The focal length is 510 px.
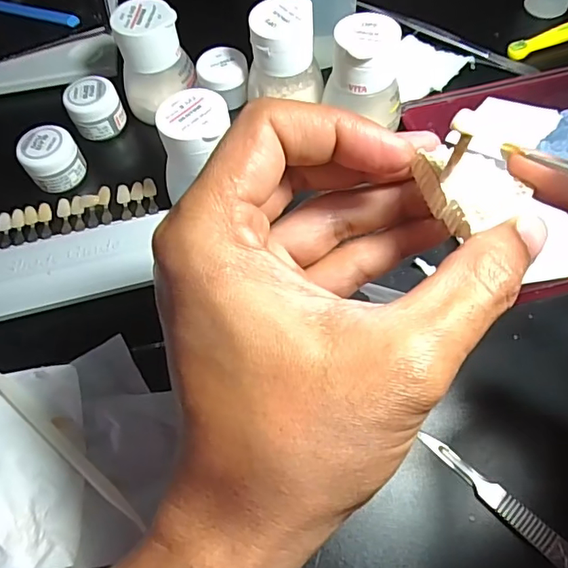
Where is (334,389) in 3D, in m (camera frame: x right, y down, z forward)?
(0.012, 0.025, 0.121)

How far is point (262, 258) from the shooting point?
0.442 feet

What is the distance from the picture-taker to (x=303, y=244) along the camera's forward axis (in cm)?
17.4

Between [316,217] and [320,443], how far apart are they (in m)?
0.081

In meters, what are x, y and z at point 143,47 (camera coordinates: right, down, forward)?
(-0.083, -0.140, 0.301)

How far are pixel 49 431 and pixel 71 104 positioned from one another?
20.0 cm

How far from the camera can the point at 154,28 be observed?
0.297 metres

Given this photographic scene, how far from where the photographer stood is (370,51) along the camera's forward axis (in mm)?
274

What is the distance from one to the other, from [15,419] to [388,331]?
19.5 centimetres

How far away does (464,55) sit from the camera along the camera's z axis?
1.121 ft

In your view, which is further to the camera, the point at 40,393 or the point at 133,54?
the point at 133,54

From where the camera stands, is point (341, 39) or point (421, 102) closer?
point (341, 39)

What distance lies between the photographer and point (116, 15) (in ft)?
0.982

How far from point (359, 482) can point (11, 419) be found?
184mm

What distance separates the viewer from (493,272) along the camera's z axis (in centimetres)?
13.2

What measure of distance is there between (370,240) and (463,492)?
12.2cm

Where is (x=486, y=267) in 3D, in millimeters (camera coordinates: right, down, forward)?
(53, -4, 133)

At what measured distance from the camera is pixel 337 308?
0.133m

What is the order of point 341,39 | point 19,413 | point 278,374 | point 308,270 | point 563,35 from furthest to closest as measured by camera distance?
point 563,35
point 341,39
point 19,413
point 308,270
point 278,374

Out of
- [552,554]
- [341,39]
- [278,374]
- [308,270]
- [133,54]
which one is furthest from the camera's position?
[133,54]

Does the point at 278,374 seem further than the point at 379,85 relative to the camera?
No

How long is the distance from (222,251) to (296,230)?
4.8cm

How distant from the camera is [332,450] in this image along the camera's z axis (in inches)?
4.76
